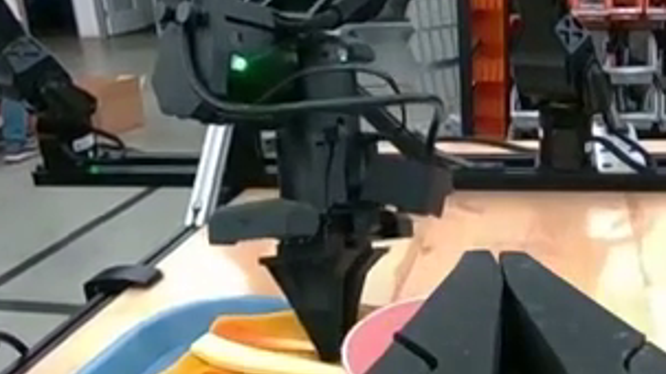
farther target (the surface at (113,3), the surface at (563,344)) ... surface at (113,3)
nearer item, the surface at (9,251) vs the surface at (152,262) ... surface at (152,262)
the surface at (346,168) depth value (centimetres) ... 43
depth at the surface at (71,27) (centimetres) ... 531
measured depth of the surface at (519,183) (centimetres) ... 75
